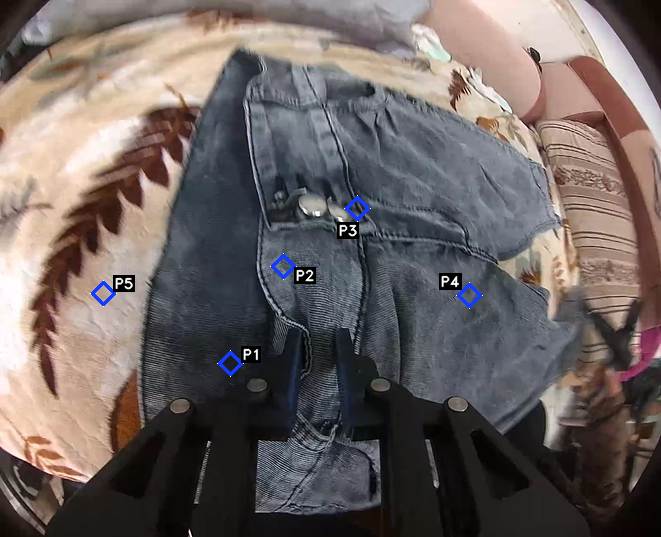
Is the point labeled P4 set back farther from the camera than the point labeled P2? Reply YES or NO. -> YES
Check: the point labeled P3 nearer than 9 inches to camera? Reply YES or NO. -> YES
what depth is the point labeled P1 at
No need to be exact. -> 5 inches
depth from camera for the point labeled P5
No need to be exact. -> 4 inches
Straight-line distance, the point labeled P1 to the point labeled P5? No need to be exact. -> 3 inches
